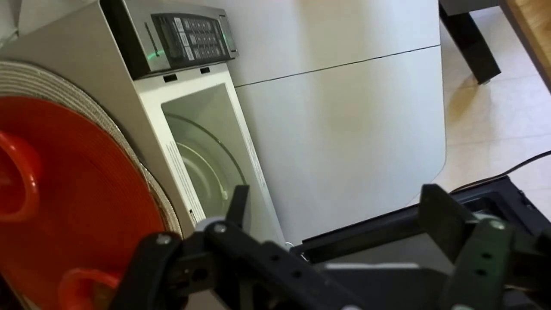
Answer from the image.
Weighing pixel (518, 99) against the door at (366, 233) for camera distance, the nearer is the door at (366, 233).
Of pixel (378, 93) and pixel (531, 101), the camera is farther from pixel (531, 101).
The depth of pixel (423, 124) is 60 cm.
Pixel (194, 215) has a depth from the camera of 44 cm.
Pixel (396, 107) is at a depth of 60 cm.
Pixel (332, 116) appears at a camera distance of 64 cm.
